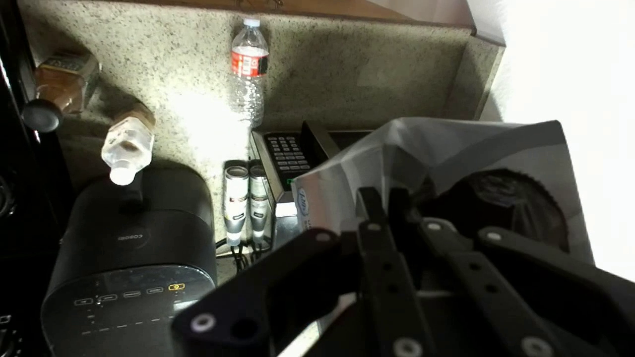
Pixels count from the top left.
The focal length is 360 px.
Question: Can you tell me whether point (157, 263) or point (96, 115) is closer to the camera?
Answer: Point (157, 263)

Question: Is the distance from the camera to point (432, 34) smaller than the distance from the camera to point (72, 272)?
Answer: Nope

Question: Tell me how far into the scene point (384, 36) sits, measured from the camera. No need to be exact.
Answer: 0.76 metres

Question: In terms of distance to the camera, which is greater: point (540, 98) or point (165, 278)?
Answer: Point (540, 98)

